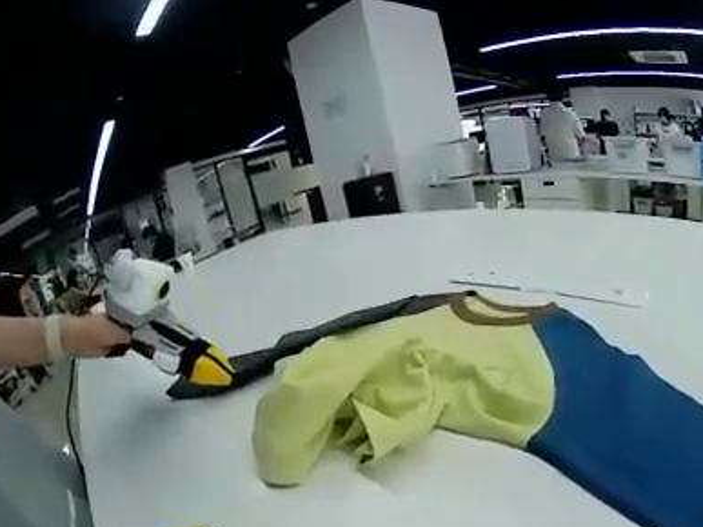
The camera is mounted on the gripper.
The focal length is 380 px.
<question>Report the point-to-point distance between the white column at [369, 97] and the spot at pixel [404, 447]. A rough figure will do. Reply in plain English.</question>
<answer>The real-world distance between the white column at [369, 97] and the spot at pixel [404, 447] is approximately 307 cm.</answer>
<question>Looking at this photo, would you say the thin white strip at [554, 288] is nearer to the camera than the spot at pixel [404, 447]? (yes/no)</question>
<answer>no</answer>
<question>Figure out whether the spot at pixel [407, 262] or the white column at [369, 97] is nearer the camera. Reply in plain English.</question>
<answer>Of the spot at pixel [407, 262] and the white column at [369, 97], the one nearer the lens is the spot at pixel [407, 262].</answer>
<question>depth check: the blue sleeve at [696, 469] vs the spot at pixel [542, 166], which is farther
Reply in plain English.</question>
<answer>Between the blue sleeve at [696, 469] and the spot at pixel [542, 166], the object deeper in the scene is the spot at pixel [542, 166].</answer>
